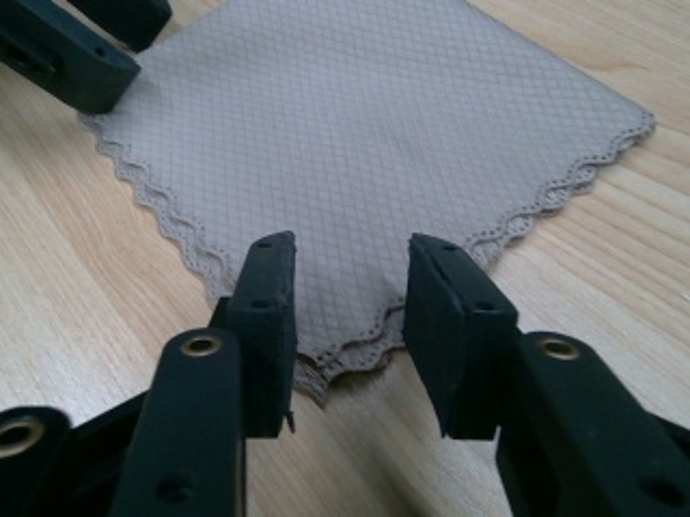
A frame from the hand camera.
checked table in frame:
0
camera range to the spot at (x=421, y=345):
9 centimeters
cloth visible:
1
